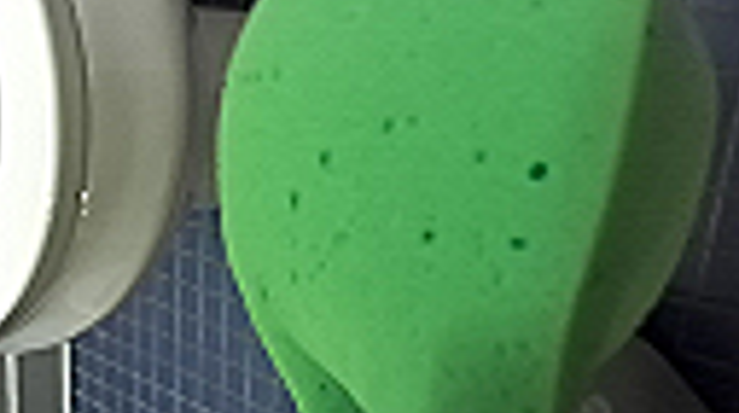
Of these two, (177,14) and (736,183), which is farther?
(736,183)

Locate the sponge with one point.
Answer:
[450, 183]

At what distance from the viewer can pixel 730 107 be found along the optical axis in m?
0.471

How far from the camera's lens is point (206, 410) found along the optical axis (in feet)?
2.726

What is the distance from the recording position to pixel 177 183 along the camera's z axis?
0.284 m

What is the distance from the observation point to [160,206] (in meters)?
0.282

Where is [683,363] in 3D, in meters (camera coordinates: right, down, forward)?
(0.306, 0.154, 0.508)

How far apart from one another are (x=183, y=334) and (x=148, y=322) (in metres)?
0.091

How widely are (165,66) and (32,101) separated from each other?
0.227ft

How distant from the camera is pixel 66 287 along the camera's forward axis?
0.938 feet

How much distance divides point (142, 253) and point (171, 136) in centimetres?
7.1

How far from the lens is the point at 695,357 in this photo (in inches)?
19.74

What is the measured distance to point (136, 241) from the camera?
0.935ft

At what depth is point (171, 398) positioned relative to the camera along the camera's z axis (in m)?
0.873

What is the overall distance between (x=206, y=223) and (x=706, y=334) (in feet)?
2.133

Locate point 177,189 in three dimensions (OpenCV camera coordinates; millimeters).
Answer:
(-110, -10, 286)
